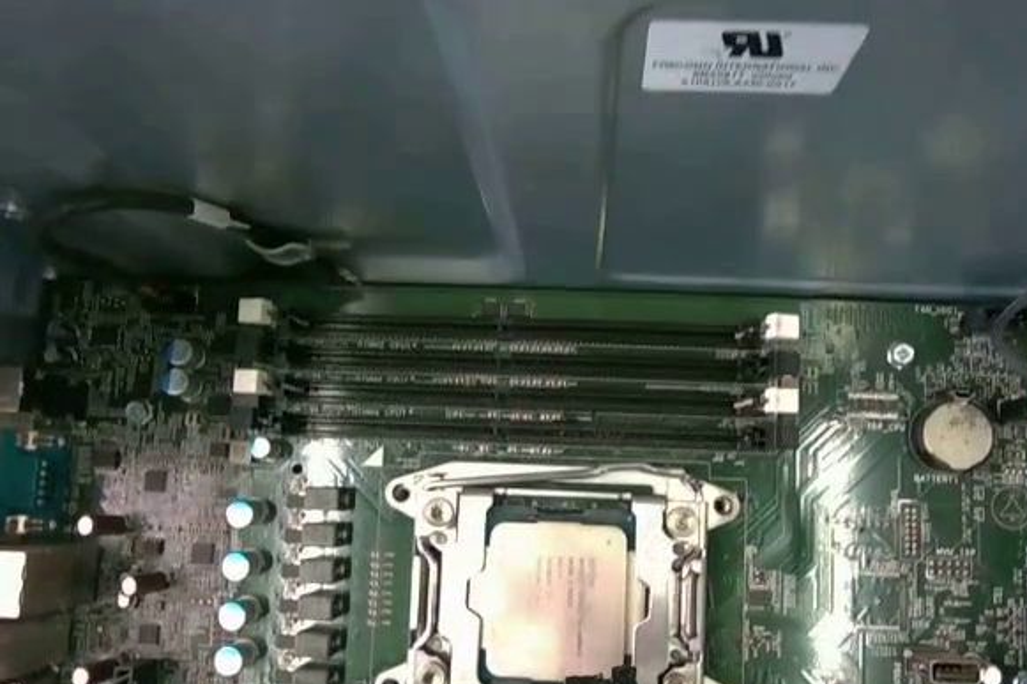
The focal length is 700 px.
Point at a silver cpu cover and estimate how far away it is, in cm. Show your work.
Position in the image: (543, 592)
Opposite edges: (415, 594), (704, 602)
Size in the image = sqrt((704 - 415)^2 + (602 - 594)^2) = 289 px
Actual size: about 8.2 cm
Distance from the camera = focal length * actual size / size in the image = 700 * 8.2 / 289 = 19.9 cm
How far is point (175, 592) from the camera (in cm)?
20.5
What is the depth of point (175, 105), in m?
0.12
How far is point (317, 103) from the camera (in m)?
0.12
